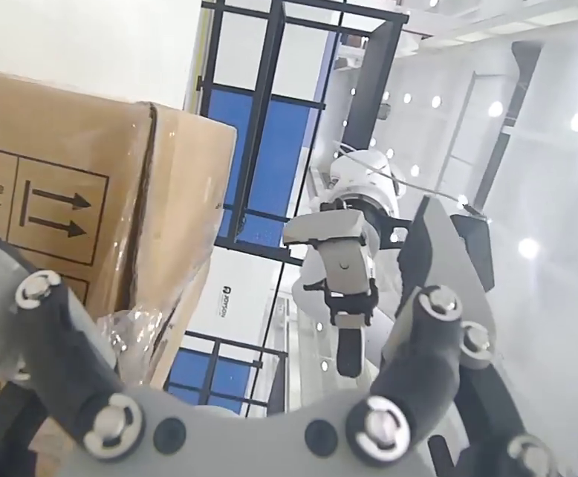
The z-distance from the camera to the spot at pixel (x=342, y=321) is thirty-three centimetres.
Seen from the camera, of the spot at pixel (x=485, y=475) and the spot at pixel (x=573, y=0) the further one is the spot at pixel (x=573, y=0).
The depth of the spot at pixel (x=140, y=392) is six centimetres.
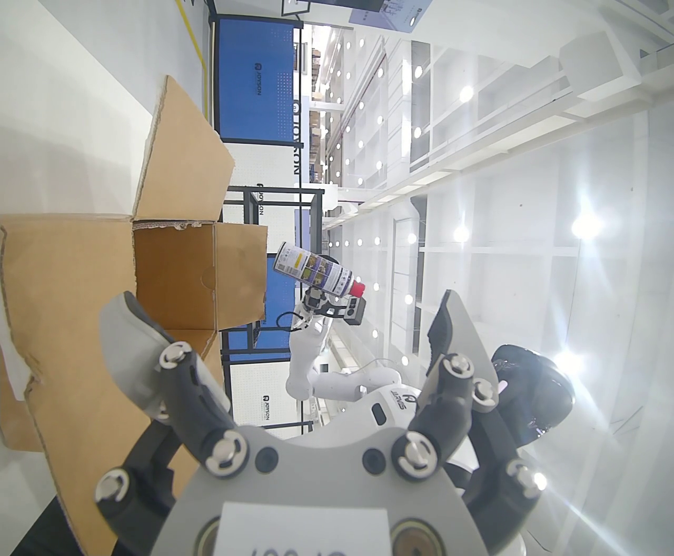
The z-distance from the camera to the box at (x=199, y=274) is fifty-one centimetres.
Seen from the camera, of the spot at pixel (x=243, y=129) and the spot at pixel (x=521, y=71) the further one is the spot at pixel (x=521, y=71).
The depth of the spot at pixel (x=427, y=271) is five hundred sixty-one centimetres.
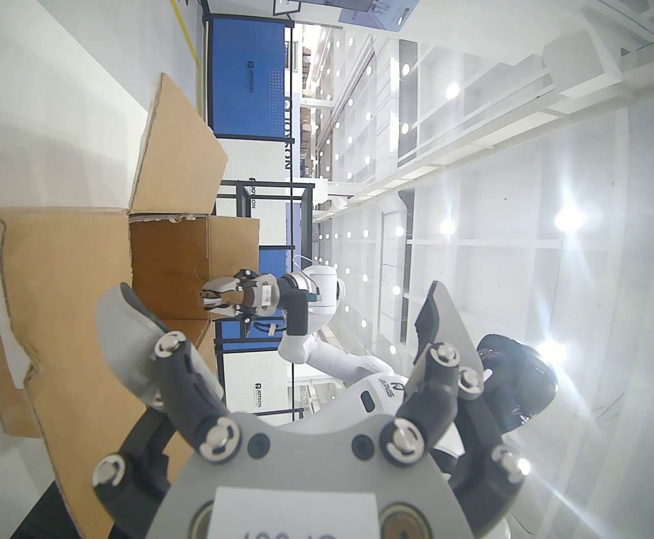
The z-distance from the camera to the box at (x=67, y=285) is thirteen centimetres.
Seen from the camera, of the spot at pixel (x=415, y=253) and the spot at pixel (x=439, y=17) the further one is the spot at pixel (x=415, y=253).
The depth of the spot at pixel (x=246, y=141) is two hundred ninety-eight centimetres.
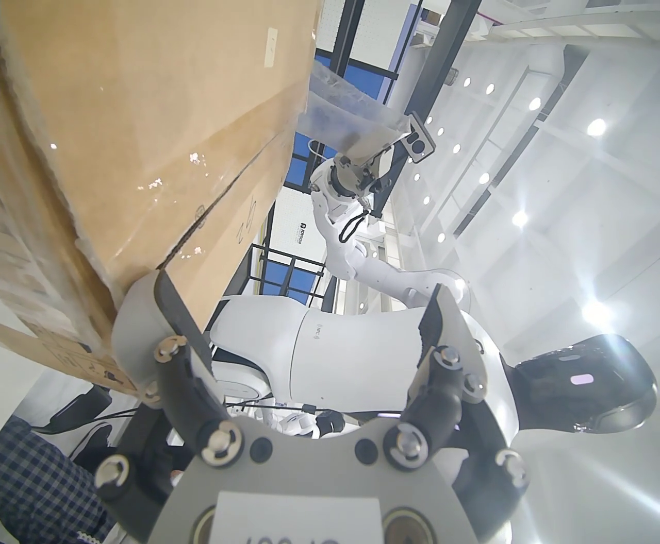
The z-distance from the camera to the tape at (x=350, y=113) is thirty centimetres.
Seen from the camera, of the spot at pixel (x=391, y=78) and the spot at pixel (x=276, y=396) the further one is the spot at pixel (x=391, y=78).
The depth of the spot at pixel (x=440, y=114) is six hundred centimetres.
